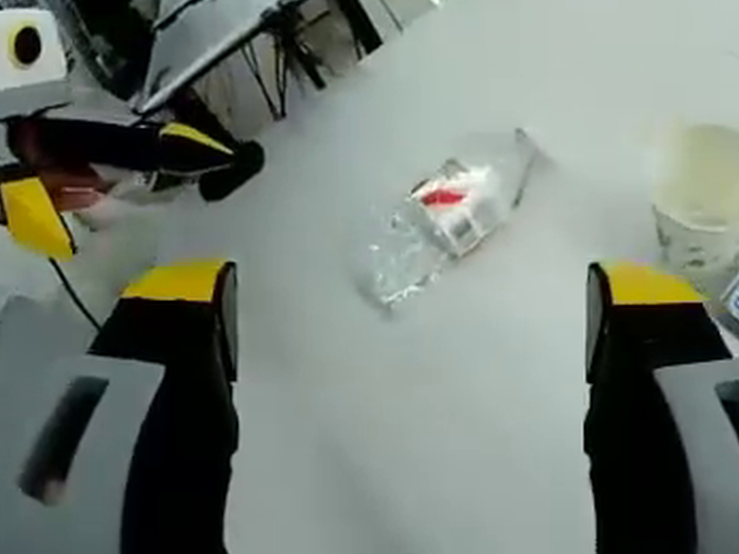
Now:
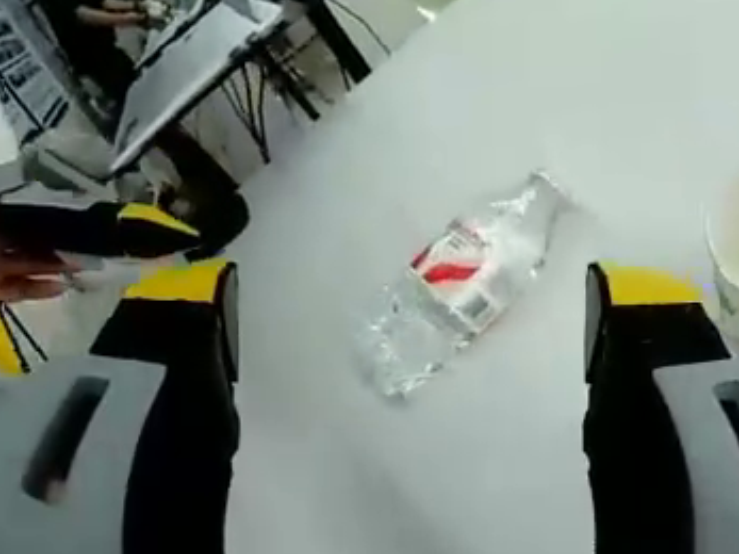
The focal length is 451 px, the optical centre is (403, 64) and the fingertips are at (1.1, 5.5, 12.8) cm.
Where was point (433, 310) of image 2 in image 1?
[425, 230]
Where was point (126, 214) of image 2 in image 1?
[168, 131]
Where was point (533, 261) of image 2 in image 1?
[512, 197]
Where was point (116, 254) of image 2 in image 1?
[150, 169]
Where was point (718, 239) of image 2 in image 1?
[657, 180]
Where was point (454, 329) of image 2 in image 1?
[441, 249]
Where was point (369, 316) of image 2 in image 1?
[368, 236]
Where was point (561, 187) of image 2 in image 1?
[538, 142]
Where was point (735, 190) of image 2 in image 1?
[673, 142]
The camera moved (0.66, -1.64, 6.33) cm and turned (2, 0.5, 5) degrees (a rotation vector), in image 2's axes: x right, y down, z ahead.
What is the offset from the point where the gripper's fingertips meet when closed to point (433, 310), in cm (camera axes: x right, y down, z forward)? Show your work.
Match in image 1: (425, 230)
Lens distortion: too large to triangulate
Estimated depth ≈ 21.3 cm
Right of the camera ≈ 1.6 cm
Down from the camera ≈ 13.0 cm
Offset = (right, down, depth) − fingertips = (1.6, 13.0, 21.3) − (1.1, 5.5, 12.8) = (0.5, 7.5, 8.5) cm
Between the fingers? no
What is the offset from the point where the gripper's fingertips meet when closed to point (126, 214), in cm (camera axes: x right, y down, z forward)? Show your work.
Match in image 1: (168, 131)
Lens distortion: too large to triangulate
Estimated depth ≈ 19.4 cm
Right of the camera ≈ -14.5 cm
Down from the camera ≈ 7.9 cm
Offset = (right, down, depth) − fingertips = (-14.5, 7.9, 19.4) − (1.1, 5.5, 12.8) = (-15.6, 2.4, 6.6) cm
Between the fingers? no
